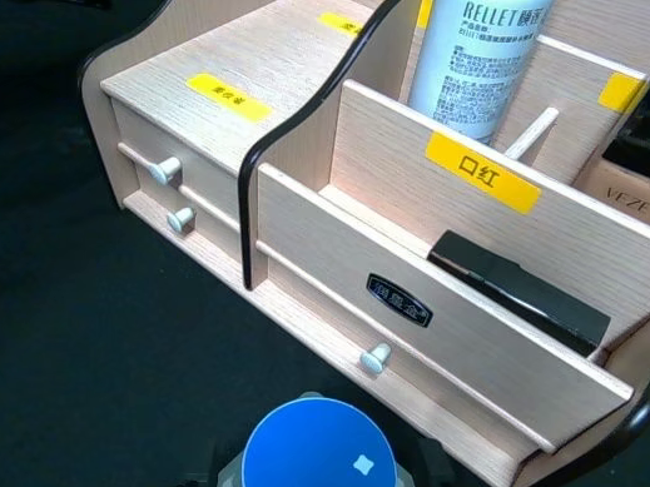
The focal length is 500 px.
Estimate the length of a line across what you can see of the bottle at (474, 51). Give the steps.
True size ≈ 4.3 cm
Edge pixels: (427, 31), (523, 72)
Size in pixels = √((523 − 427)² + (72 − 31)²) = 104 px
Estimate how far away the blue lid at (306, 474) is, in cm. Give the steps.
True size ≈ 5.3 cm
Edge pixels: (242, 474), (396, 474)
Size in pixels = 396 − 242 = 154 px
Distance from the camera = focal length × true size / size in pixels = 500 × 5.3 / 154 = 17.2 cm
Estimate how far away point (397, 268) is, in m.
0.185
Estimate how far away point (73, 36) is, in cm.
43.6
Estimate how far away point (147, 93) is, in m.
0.247
